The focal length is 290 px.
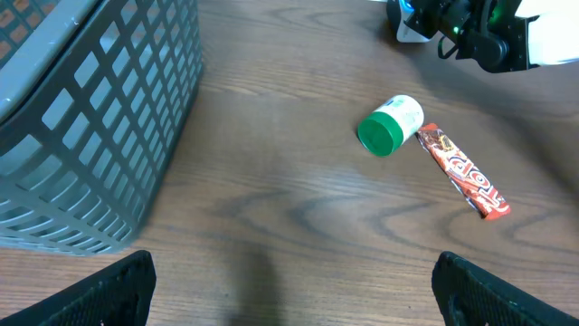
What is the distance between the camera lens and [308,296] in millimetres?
357

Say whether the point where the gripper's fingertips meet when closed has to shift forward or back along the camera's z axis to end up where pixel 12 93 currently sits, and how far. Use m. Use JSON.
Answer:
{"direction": "forward", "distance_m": 0.041}

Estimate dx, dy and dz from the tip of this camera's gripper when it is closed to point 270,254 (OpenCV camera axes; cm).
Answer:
(-2.6, 8.3, 28.3)

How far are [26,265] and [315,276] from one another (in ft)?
1.138

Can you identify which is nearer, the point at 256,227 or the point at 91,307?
the point at 91,307

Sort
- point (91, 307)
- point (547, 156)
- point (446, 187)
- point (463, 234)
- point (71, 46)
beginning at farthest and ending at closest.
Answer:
point (547, 156)
point (446, 187)
point (463, 234)
point (71, 46)
point (91, 307)

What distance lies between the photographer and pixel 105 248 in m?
0.328

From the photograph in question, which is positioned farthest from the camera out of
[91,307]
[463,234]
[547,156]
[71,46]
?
[547,156]

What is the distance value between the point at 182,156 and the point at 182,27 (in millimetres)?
178

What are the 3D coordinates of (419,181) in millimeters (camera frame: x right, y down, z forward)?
(198, 27, 453)

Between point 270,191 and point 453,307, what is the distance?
1.140 ft

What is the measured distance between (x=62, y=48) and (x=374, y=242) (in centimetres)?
37.9

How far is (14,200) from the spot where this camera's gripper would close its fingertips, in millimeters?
183

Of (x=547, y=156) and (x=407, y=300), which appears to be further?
(x=547, y=156)

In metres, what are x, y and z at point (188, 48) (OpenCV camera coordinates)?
(-0.141, -0.158, 0.401)

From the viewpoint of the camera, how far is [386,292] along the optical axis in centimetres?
36.7

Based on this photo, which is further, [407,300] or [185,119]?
[185,119]

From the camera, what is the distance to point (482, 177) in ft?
1.437

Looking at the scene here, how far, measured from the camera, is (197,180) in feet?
1.384

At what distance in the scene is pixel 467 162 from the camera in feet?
1.469

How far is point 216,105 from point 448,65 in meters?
0.474

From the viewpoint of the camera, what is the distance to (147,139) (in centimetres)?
32.2

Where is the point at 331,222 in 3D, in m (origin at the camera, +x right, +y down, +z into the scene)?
(0.056, 0.081, 0.408)

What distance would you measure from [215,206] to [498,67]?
1.367 feet

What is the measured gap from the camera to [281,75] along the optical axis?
54.4 cm

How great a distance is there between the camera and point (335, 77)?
21.79 inches

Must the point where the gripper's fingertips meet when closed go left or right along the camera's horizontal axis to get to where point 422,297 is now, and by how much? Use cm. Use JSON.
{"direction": "right", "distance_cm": 16.6}
